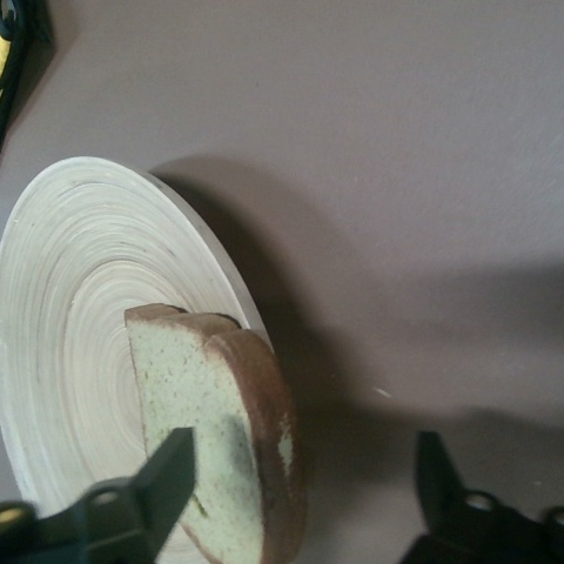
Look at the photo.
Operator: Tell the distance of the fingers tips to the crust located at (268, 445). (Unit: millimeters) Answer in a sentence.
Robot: The crust located at (268, 445) is located 15 mm from the end effector's fingertips.
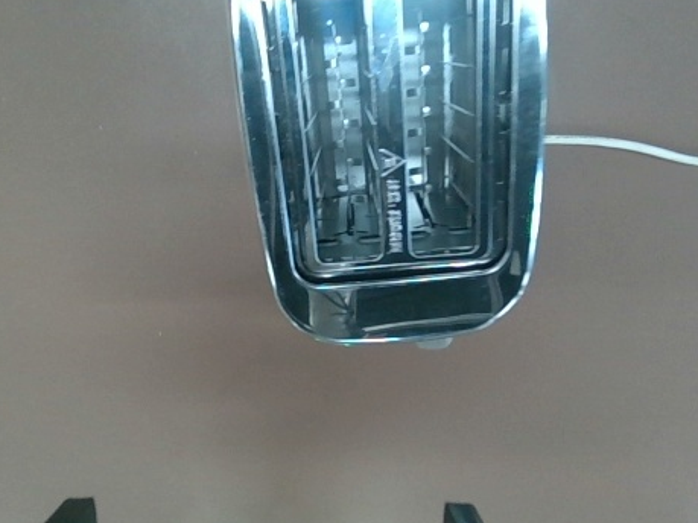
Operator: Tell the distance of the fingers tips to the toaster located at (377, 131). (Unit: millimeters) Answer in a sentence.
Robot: The toaster located at (377, 131) is located 205 mm from the end effector's fingertips.
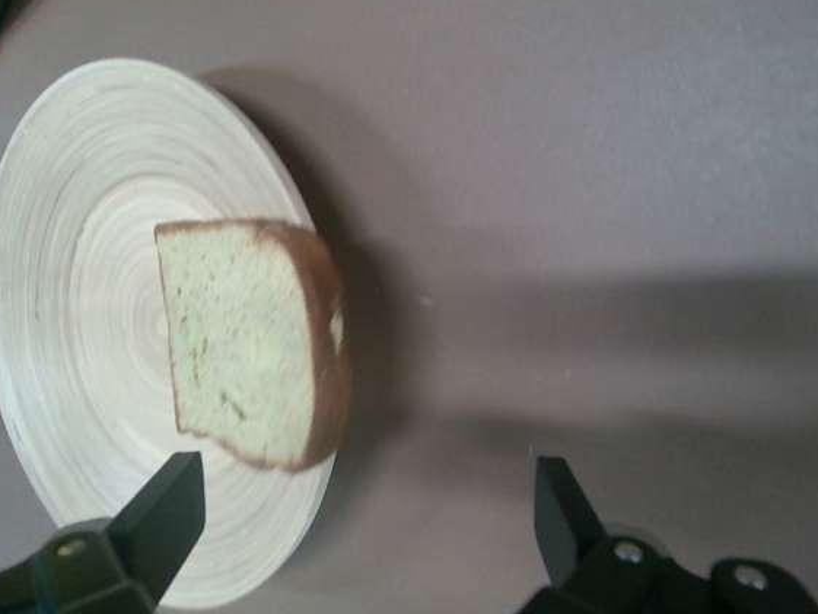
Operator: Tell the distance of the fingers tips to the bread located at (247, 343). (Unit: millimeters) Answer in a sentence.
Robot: The bread located at (247, 343) is located 109 mm from the end effector's fingertips.
